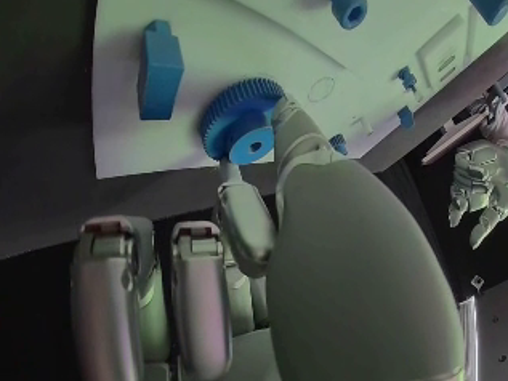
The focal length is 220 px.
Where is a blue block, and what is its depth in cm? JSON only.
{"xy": [157, 68], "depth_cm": 5.6}
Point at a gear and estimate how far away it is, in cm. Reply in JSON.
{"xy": [241, 124], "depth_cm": 11.9}
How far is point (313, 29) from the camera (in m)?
0.09
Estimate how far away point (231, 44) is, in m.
0.09
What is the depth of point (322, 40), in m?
0.10
